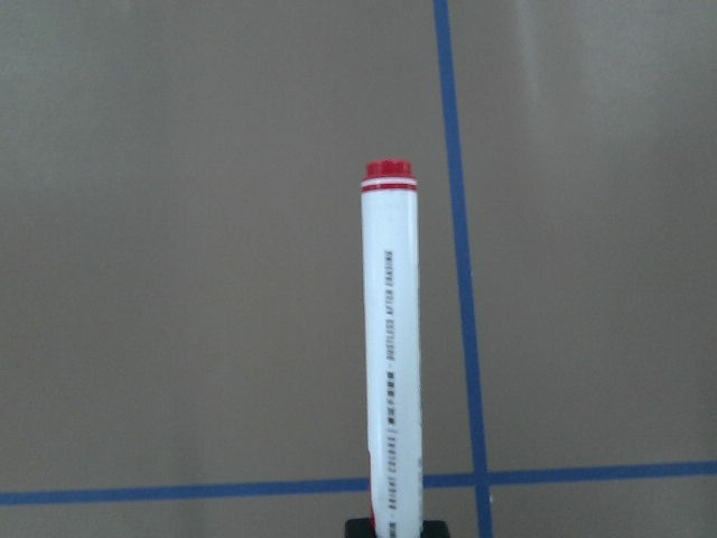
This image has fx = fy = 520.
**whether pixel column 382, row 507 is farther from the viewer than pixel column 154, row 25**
No

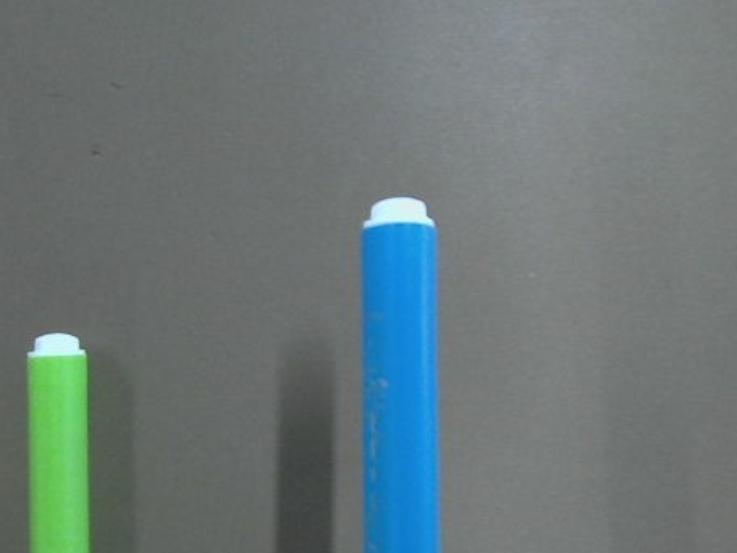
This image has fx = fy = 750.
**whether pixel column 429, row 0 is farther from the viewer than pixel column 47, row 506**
Yes

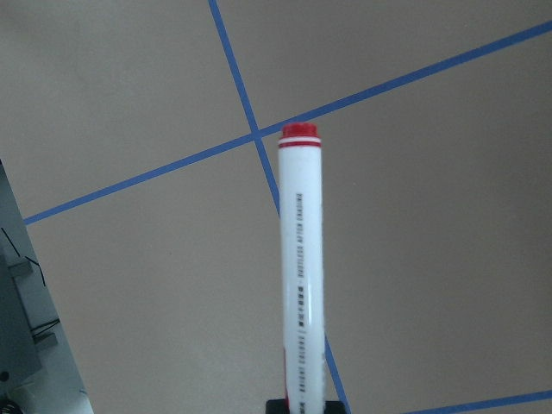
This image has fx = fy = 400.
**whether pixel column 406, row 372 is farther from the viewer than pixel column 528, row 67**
Yes

